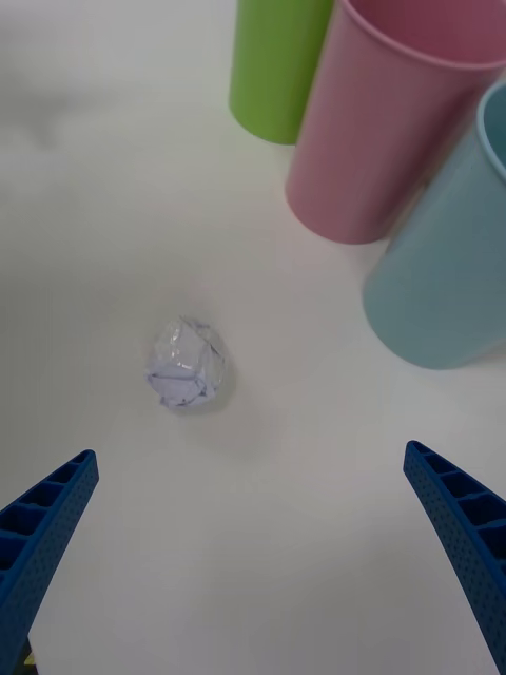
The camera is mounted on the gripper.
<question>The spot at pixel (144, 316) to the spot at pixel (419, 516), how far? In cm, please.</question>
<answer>32.4 cm</answer>
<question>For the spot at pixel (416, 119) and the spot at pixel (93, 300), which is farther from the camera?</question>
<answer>The spot at pixel (93, 300)</answer>
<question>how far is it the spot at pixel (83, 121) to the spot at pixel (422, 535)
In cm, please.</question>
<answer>60.3 cm</answer>
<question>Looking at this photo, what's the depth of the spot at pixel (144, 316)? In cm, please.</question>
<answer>42.1 cm</answer>
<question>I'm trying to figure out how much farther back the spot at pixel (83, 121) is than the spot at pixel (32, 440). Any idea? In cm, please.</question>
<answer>16.5 cm</answer>
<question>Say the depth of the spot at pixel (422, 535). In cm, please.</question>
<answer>37.2 cm</answer>
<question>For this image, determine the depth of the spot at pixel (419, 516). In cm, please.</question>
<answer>37.9 cm</answer>
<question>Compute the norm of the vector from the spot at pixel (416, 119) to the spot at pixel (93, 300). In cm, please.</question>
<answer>34.0 cm</answer>
